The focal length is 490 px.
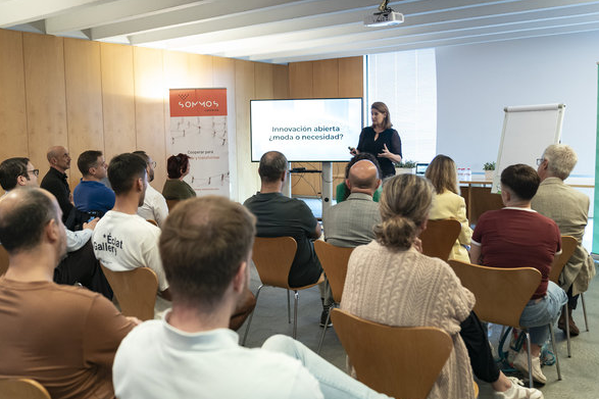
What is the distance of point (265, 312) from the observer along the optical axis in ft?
13.5

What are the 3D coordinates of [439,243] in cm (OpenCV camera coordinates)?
(92, 29, 332)

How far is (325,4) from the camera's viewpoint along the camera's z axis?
19.0ft

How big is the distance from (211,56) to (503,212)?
25.0 ft

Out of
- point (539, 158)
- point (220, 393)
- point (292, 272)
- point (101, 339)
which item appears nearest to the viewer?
point (220, 393)

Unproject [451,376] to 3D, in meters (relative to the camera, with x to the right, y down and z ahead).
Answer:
(0.55, 0.64, 1.85)

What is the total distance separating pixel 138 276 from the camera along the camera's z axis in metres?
2.49

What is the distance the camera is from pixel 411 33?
7.30 m

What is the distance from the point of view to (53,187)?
470cm

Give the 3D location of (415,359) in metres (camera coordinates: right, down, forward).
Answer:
(0.39, 0.54, 1.73)

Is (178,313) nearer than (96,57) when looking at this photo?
Yes

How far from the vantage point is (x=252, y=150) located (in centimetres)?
809

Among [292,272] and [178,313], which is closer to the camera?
[178,313]

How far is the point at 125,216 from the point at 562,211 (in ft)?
9.30

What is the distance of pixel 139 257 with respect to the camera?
2.51m

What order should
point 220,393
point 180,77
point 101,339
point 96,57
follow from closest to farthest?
point 220,393 → point 101,339 → point 96,57 → point 180,77

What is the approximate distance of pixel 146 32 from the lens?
24.6 ft

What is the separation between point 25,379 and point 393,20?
433 centimetres

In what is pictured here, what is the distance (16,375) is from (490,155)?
8634 millimetres

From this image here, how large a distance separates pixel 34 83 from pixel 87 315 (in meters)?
6.27

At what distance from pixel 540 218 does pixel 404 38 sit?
6080mm

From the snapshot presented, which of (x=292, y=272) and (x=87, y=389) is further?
(x=292, y=272)

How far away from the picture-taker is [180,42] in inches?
317
